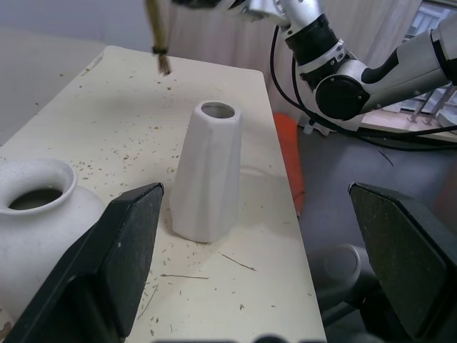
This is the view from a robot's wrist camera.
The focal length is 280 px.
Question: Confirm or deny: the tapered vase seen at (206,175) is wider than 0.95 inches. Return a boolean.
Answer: True

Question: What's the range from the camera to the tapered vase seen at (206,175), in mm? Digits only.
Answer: 251

